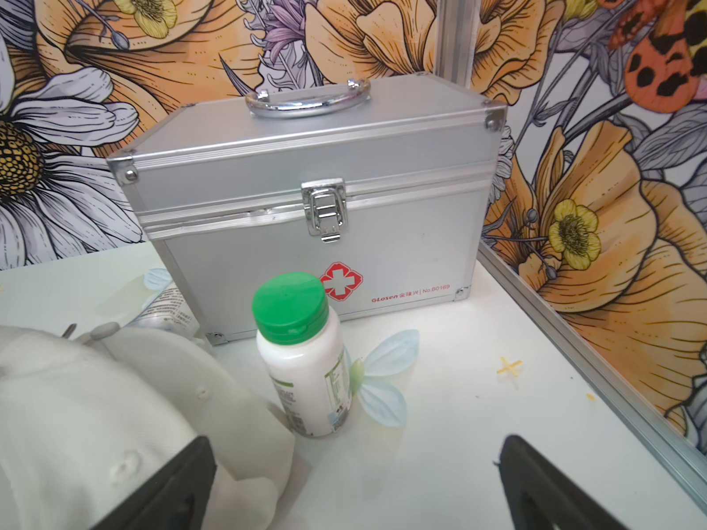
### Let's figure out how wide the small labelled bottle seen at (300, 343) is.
4.5 cm

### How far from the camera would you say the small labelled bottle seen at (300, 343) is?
16.0 cm

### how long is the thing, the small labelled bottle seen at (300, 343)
10.9 cm

